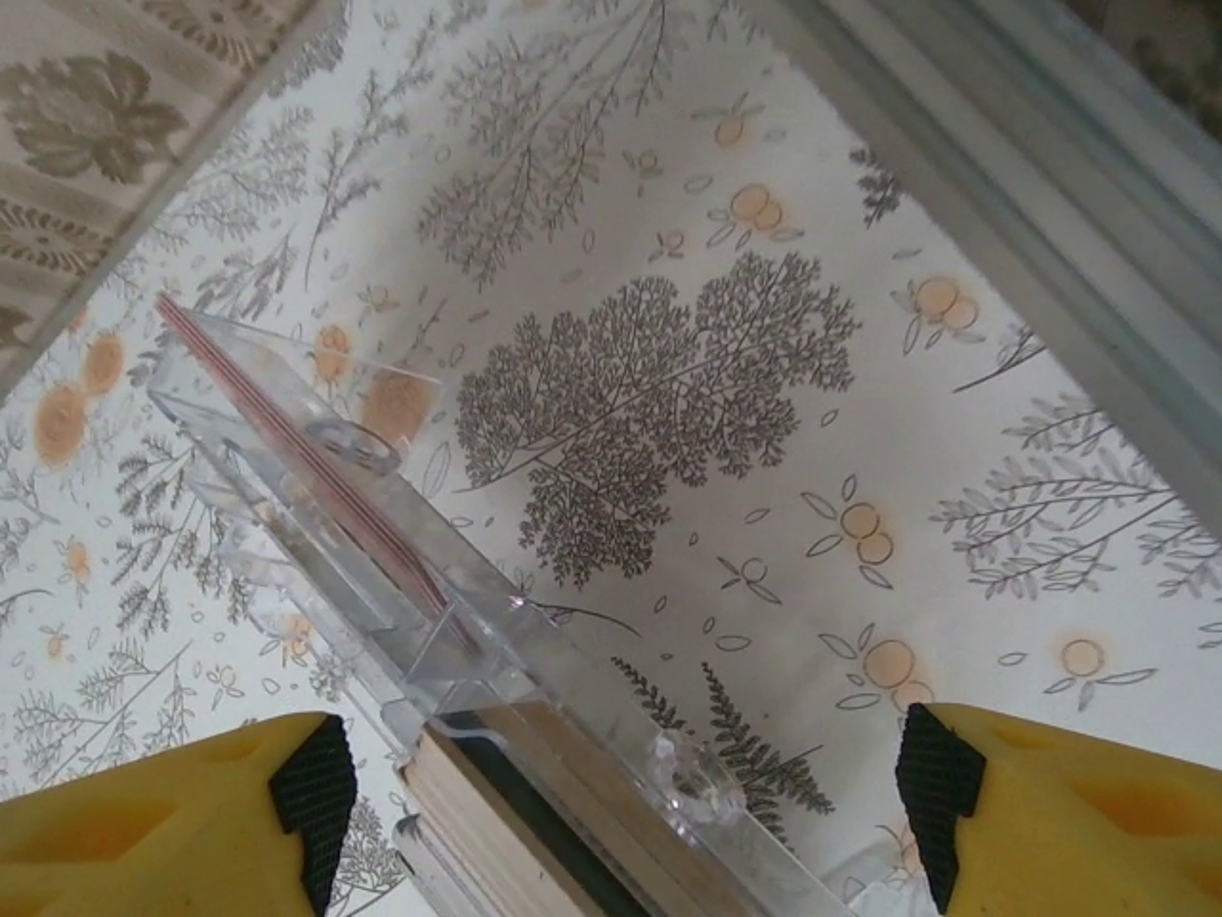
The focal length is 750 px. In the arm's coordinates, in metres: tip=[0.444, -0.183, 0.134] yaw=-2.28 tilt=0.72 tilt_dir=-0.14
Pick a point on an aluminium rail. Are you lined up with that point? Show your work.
Aluminium rail: pixel (1032, 172)
Spot straight below the gripper: (809, 647)
Error right in the image ≈ 0.063 m
Error up in the image ≈ 0.119 m
Image right, in the arm's axes = (cos(yaw), sin(yaw)) = (cos(-2.28), sin(-2.28)) = (-0.651, -0.759)
Image up, in the arm's axes = (-sin(yaw), cos(yaw)) = (0.759, -0.651)
Move = error right * image right + error up * image up = 0.063 * (-0.651, -0.759) + 0.119 * (0.759, -0.651) = (0.049, -0.125) m
New position = tip + move = (0.444, -0.183) + (0.049, -0.125) = (0.493, -0.308) m
Distance to move = sqrt(0.049^2 + (-0.125)^2) = 0.134 m
Lined up (within 0.02 m)? 0.134 >= 0.02, so no
